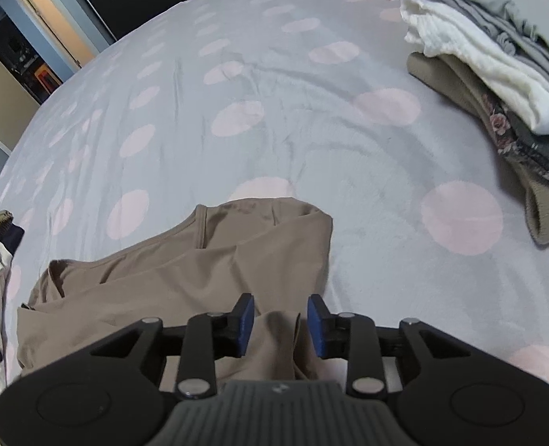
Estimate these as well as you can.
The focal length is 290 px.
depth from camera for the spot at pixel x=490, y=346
In camera coordinates, the spot at pixel x=490, y=346 has a depth of 0.151 m.

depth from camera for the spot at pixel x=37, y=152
In camera coordinates, the spot at pixel x=37, y=152 has a depth of 0.676 m.

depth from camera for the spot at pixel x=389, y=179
In camera coordinates, the spot at pixel x=389, y=179 has a depth of 0.245 m.

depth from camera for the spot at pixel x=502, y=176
In camera coordinates, the spot at pixel x=502, y=176 has a depth of 0.206 m.

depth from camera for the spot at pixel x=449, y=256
In camera coordinates, the spot at pixel x=449, y=256 has a depth of 0.194 m.

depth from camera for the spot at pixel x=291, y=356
In camera coordinates, the spot at pixel x=291, y=356 has a depth of 0.171 m.

